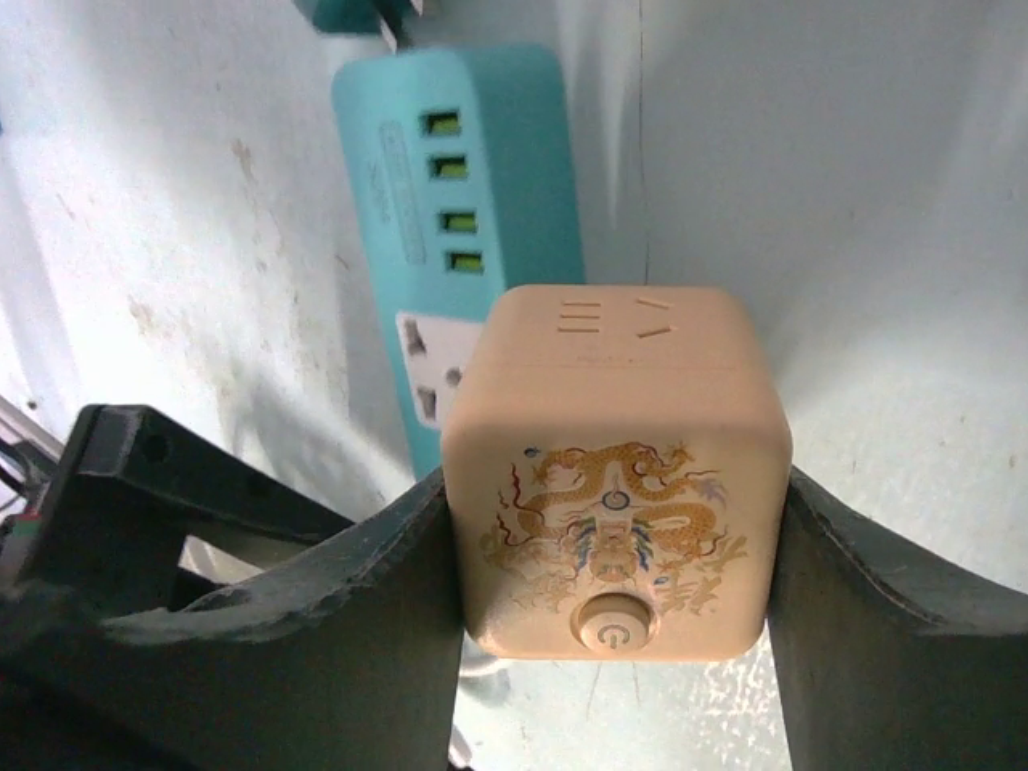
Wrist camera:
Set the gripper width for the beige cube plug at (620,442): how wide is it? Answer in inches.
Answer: ~2.1 inches
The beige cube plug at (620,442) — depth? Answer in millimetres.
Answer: ~106 millimetres
